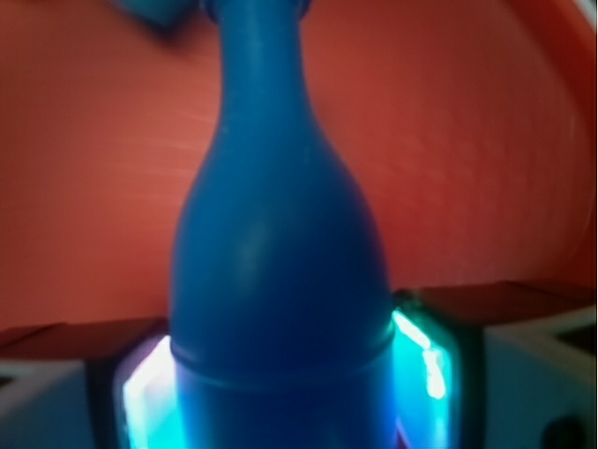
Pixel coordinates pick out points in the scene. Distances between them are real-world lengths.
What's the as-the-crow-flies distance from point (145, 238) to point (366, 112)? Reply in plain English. They're about 7.8 cm apart.
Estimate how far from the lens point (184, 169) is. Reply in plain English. It's roughly 9.4 cm from the lens.
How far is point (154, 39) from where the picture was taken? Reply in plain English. Looks like 9.0 cm.
